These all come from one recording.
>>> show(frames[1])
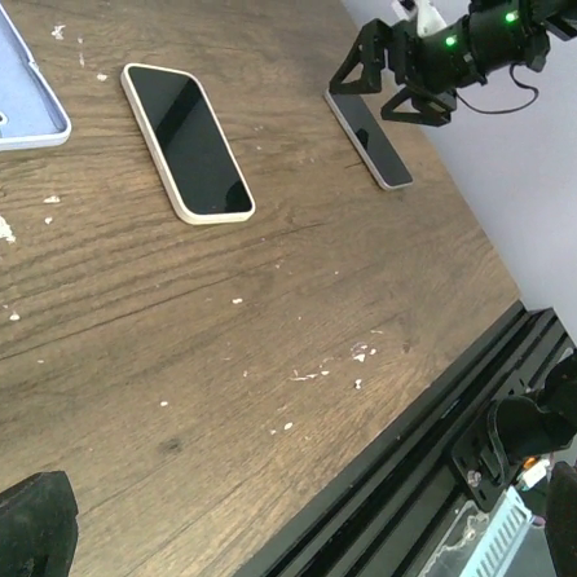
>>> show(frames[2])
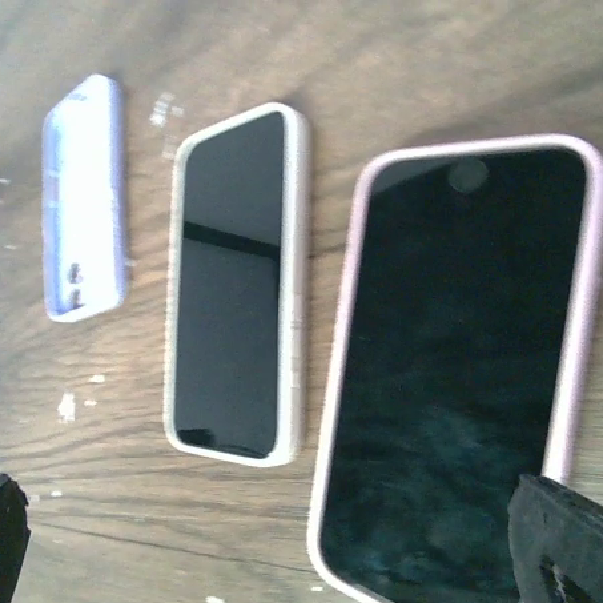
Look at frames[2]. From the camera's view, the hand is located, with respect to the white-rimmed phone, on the left.
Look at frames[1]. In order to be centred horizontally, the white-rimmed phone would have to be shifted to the right.
